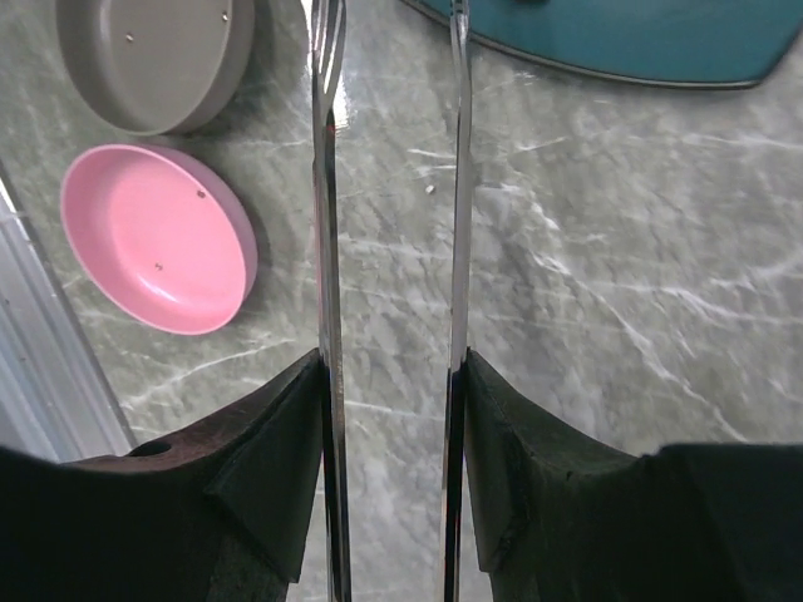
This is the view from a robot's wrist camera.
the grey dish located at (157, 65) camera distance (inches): 10.1
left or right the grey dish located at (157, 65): left
